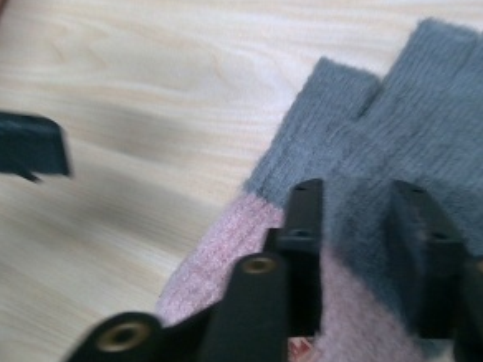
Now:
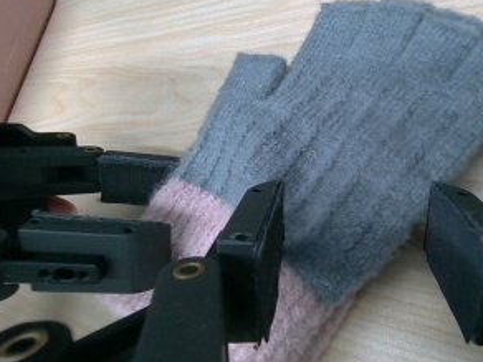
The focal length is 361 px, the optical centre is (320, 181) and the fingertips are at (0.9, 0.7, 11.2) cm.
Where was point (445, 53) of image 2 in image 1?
out of view
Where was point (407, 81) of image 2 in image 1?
out of view
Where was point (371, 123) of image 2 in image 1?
[479, 176]
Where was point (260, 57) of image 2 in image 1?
[351, 69]
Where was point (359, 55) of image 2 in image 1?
[465, 94]
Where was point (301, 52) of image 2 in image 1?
[395, 72]
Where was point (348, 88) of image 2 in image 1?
[453, 130]
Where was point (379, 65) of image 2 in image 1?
out of view
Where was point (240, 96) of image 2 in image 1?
[327, 111]
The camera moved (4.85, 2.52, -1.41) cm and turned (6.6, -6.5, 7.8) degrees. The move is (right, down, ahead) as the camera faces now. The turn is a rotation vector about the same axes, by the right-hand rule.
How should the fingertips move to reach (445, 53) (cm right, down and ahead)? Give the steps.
In image 1: out of view, so can't triangulate
Depth ~ 13.0 cm
Right of the camera = (x - centre x) * depth / focal length = (445 - 320) * 13.0 / 361 = 4.5 cm
Down from the camera = (y - centre y) * depth / focal length = (53 - 181) * 13.0 / 361 = -4.6 cm
Offset = (right, down, depth) - fingertips = (4.5, -4.6, 13.0) - (0.9, 0.7, 11.2) = (3.6, -5.3, 1.8) cm
Is that point where the fingertips would close? no
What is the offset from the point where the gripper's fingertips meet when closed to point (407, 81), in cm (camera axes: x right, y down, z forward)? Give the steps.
In image 1: out of view, so can't triangulate
Depth ~ 13.3 cm
Right of the camera = (x - centre x) * depth / focal length = (407 - 320) * 13.3 / 361 = 3.2 cm
Down from the camera = (y - centre y) * depth / focal length = (81 - 181) * 13.3 / 361 = -3.7 cm
Offset = (right, down, depth) - fingertips = (3.2, -3.7, 13.3) - (0.9, 0.7, 11.2) = (2.3, -4.4, 2.1) cm
Is that point where the fingertips would close? no
